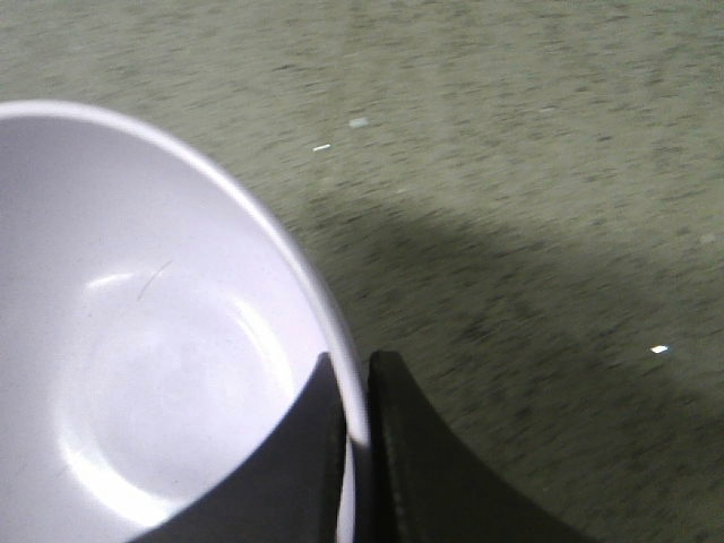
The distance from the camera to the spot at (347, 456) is 10 centimeters.
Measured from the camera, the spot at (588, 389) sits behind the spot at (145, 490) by 7 centimeters.
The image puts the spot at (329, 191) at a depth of 26 centimeters.
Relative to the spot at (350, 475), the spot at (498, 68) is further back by 15 centimeters.
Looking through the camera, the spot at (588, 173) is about 23 centimeters away.
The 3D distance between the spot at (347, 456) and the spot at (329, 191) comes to 17 centimeters.
